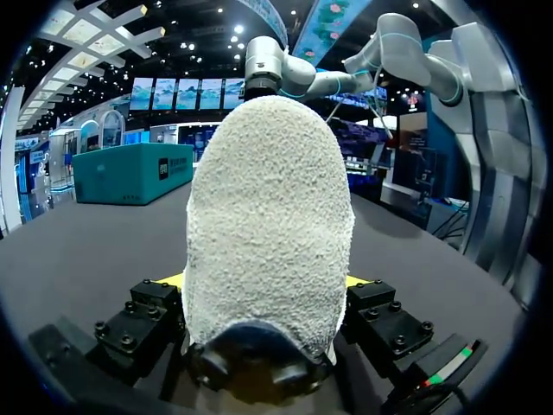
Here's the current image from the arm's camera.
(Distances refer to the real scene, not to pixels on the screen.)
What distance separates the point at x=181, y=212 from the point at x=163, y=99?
5483 mm.
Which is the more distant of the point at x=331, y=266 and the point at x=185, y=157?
The point at x=185, y=157.
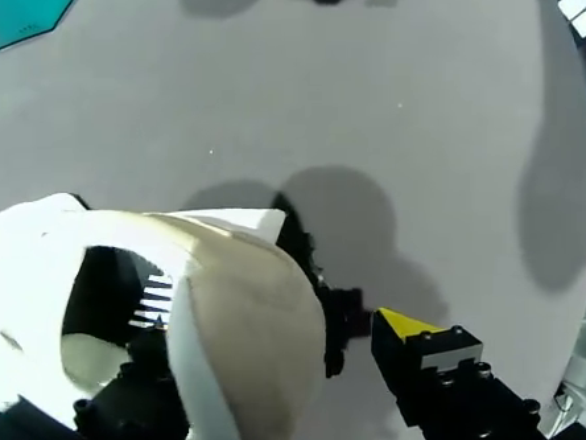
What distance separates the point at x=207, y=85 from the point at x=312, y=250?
121 mm.
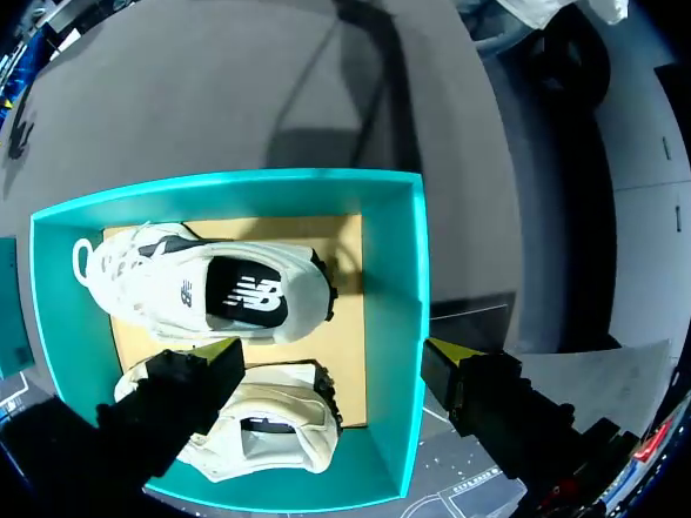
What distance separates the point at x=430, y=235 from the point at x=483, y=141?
195 mm.
